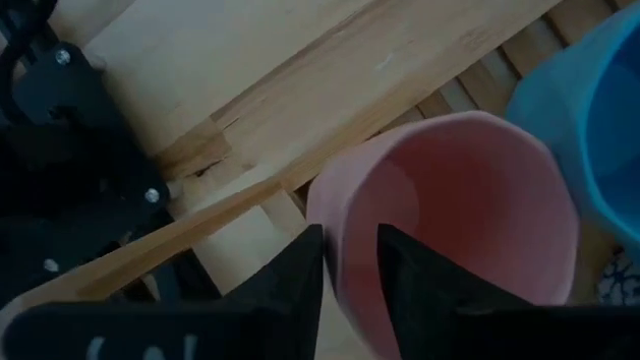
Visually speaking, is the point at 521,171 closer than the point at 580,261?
Yes

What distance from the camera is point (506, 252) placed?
127 millimetres

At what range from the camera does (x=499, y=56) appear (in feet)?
0.597

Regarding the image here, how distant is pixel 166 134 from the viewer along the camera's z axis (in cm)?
23.3

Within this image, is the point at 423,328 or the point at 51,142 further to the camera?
the point at 51,142

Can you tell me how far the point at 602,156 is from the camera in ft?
0.582

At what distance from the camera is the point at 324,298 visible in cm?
22.7

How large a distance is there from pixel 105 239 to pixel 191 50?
0.142 meters

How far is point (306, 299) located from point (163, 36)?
22.1 centimetres

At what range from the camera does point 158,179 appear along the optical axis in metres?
0.216

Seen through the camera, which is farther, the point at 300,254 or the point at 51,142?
the point at 51,142

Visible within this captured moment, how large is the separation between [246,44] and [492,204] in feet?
0.560

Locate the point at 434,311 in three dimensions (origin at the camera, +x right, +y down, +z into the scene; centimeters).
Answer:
(2.3, 2.6, 6.4)

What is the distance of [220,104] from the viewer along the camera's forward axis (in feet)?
0.725

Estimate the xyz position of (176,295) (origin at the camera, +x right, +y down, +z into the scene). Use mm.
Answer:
(-99, 80, 227)

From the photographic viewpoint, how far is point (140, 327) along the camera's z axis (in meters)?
0.034

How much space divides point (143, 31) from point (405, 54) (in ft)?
0.571

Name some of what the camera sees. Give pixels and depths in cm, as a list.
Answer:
- pink mug (455, 221): 15.1 cm
